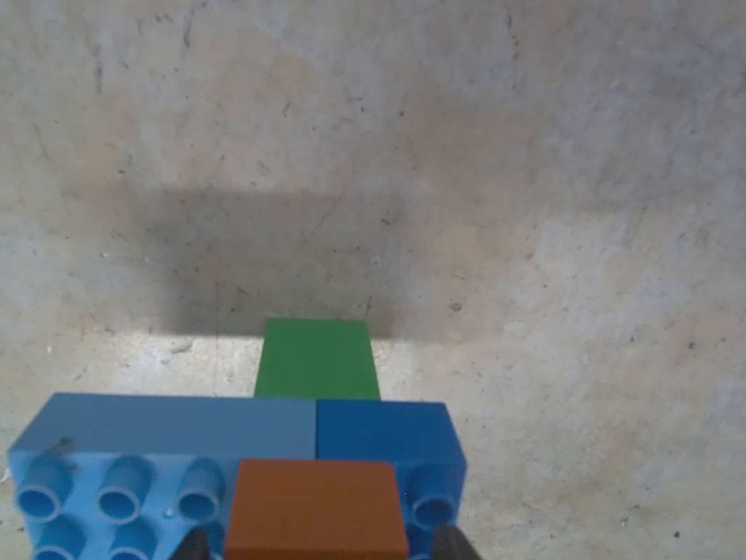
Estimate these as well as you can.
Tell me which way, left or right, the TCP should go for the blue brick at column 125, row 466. left
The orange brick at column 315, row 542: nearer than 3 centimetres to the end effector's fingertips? Yes.
